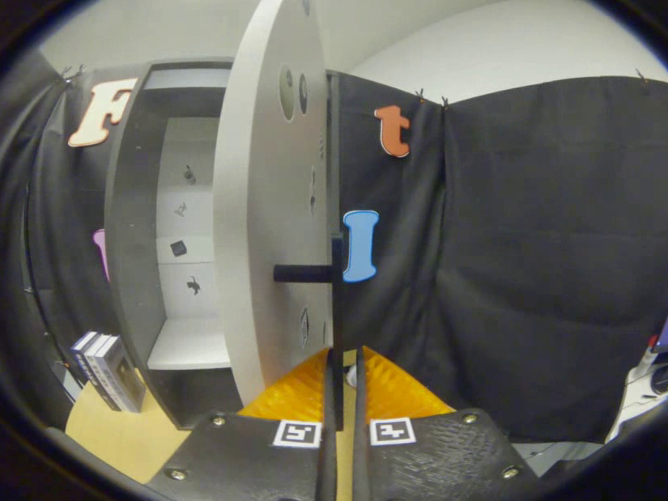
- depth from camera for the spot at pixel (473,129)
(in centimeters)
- About 106.8 cm.
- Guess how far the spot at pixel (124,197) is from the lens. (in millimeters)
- That's 342 mm.
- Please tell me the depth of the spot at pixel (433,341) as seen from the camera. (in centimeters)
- The camera is 130.2 cm from the spot at pixel (433,341).
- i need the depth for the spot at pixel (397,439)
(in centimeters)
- Close to 5.6 cm.
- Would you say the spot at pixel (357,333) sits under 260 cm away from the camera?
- yes
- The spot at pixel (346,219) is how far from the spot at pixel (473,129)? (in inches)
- It's about 33.2 in.
